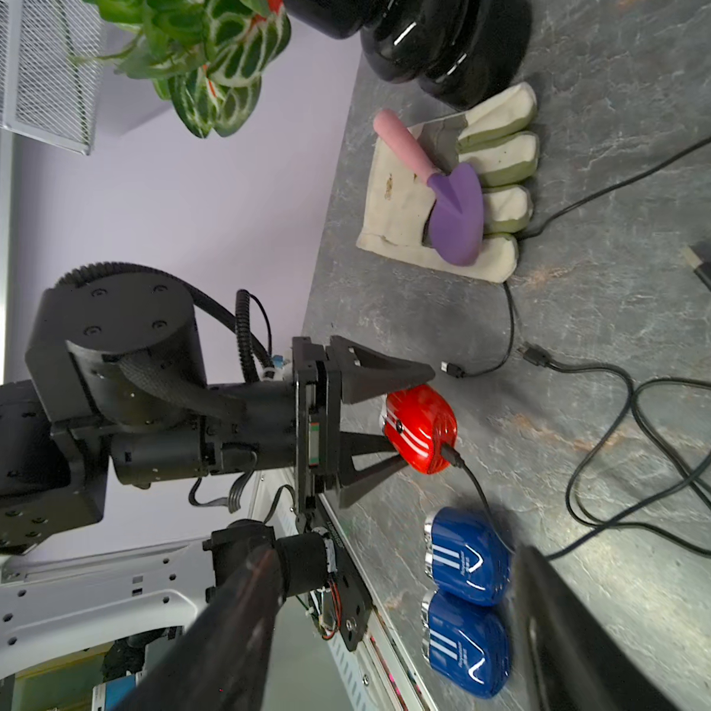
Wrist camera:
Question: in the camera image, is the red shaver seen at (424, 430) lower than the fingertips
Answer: no

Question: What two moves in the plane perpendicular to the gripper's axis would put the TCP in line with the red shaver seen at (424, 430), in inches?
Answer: 0.8in to the right, 2.9in down

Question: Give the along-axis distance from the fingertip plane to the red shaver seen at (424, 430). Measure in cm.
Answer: 14.7cm

